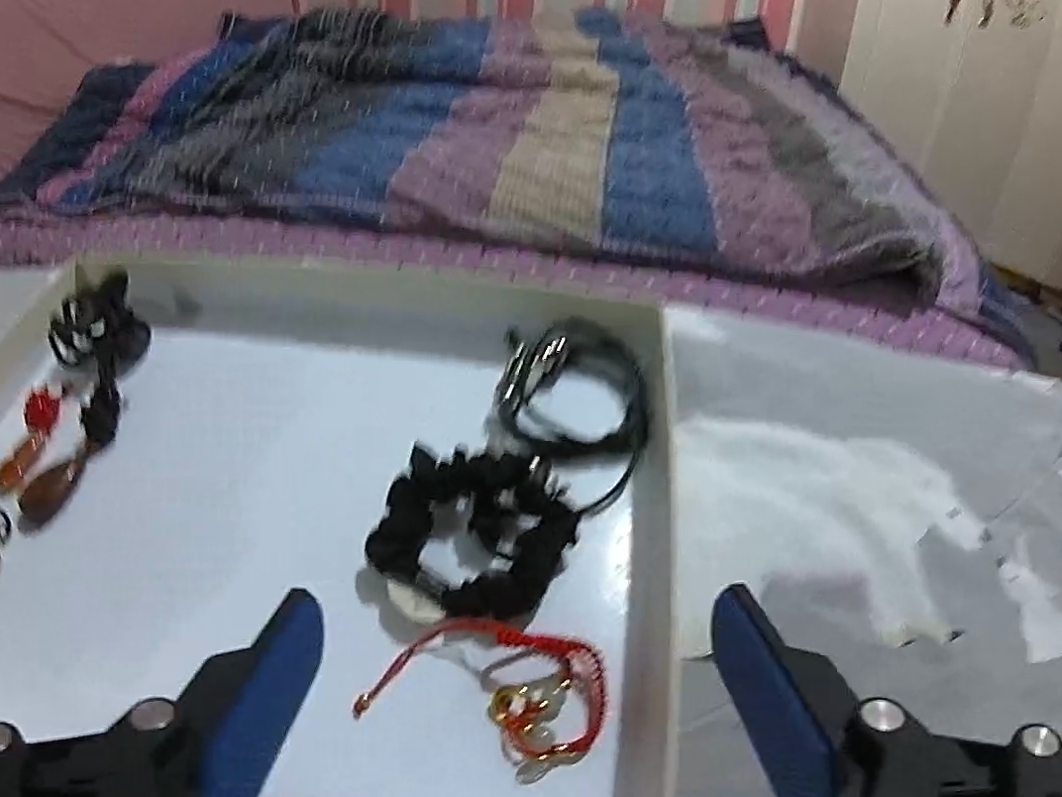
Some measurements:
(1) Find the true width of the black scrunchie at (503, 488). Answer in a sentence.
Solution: From the image, the width of the black scrunchie at (503, 488) is estimated at 6.4 cm.
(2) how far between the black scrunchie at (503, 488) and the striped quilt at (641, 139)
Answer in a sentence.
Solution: The real-world distance between the black scrunchie at (503, 488) and the striped quilt at (641, 139) is approximately 102.2 cm.
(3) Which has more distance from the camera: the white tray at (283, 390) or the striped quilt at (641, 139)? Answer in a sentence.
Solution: Of the striped quilt at (641, 139) and the white tray at (283, 390), the more distant from the viewpoint is the striped quilt.
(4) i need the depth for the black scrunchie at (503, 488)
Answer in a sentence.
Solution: Looking through the camera, the black scrunchie at (503, 488) is about 21.1 cm away.
